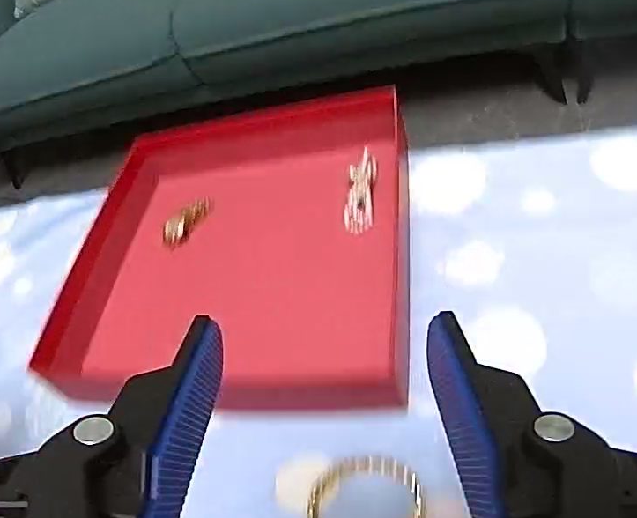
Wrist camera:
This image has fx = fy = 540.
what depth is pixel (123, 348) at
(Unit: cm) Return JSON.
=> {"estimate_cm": 37.3}
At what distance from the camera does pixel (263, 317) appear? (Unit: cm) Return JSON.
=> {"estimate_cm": 35.7}
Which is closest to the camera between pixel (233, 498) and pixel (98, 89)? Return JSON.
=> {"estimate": "pixel (233, 498)"}
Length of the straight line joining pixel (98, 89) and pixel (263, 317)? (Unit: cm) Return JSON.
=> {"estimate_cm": 83.9}
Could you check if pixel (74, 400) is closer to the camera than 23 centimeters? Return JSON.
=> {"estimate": false}
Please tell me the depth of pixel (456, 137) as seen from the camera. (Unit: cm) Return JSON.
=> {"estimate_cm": 99.5}
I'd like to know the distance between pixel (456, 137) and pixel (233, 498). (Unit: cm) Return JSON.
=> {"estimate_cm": 86.1}
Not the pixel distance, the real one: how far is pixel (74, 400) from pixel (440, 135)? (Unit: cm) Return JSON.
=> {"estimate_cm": 85.9}
